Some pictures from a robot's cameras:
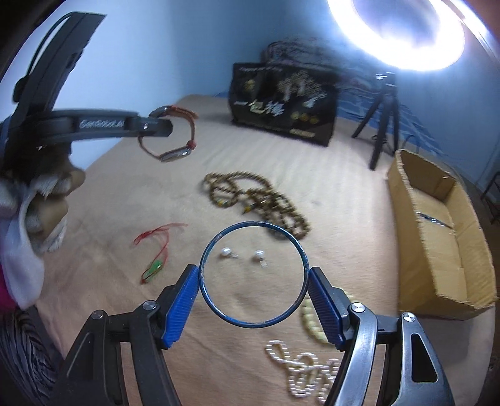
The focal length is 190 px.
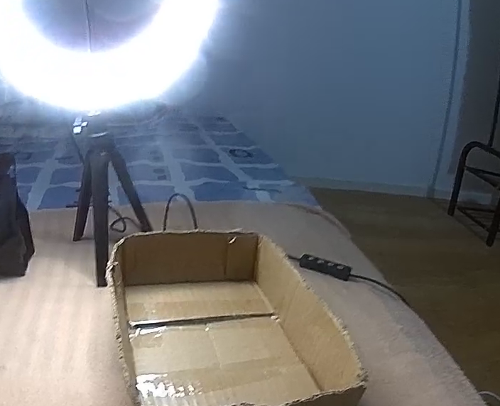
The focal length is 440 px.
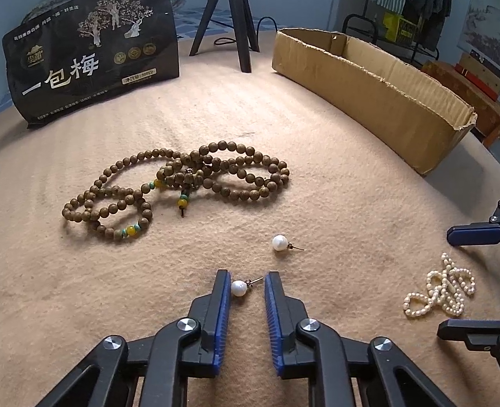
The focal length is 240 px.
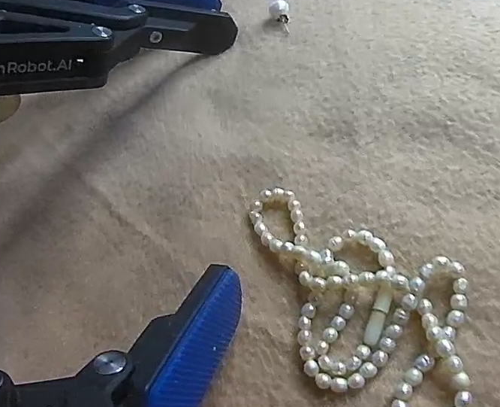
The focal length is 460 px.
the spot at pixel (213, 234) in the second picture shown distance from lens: 49.8 cm
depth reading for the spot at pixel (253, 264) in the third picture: 13.3 cm
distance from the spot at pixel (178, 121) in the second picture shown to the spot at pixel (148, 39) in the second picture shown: 116.2 cm
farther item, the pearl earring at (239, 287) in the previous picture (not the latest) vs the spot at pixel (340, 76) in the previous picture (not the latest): the spot at pixel (340, 76) in the previous picture (not the latest)
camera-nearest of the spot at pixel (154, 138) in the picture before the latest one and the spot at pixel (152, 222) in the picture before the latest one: the spot at pixel (152, 222) in the picture before the latest one
